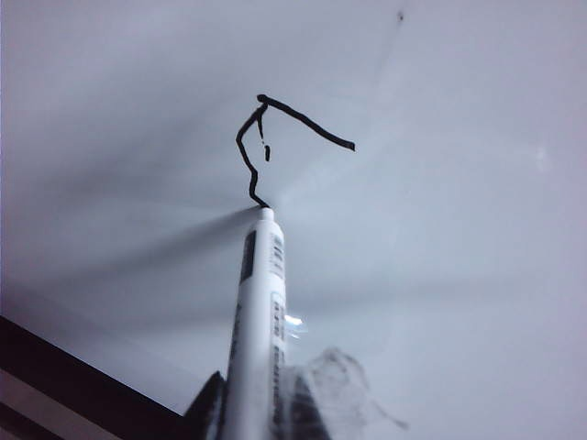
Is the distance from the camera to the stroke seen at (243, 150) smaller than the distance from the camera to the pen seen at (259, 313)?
no
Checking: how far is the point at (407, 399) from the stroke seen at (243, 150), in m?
Approximately 0.163 meters.
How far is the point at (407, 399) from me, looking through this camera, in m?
The point at (407, 399) sits about 0.231 meters away.
